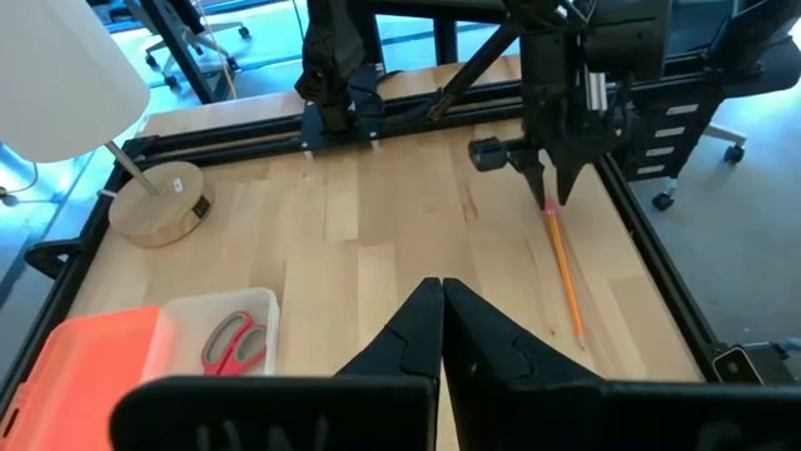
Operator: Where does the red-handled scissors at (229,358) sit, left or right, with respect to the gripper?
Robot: Hmm, left.
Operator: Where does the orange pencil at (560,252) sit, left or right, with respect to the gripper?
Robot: Hmm, right.
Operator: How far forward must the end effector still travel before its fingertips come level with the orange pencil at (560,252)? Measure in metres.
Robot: 0.344 metres along the approach axis.
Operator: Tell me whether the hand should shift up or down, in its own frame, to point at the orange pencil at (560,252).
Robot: Shift down.
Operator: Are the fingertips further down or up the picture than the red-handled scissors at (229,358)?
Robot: The fingertips are further up in the picture.
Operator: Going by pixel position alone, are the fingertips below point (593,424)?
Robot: No.
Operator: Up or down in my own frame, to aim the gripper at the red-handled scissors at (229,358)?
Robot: Move the gripper down.
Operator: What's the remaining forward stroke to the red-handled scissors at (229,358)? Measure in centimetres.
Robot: 26.9 centimetres more.
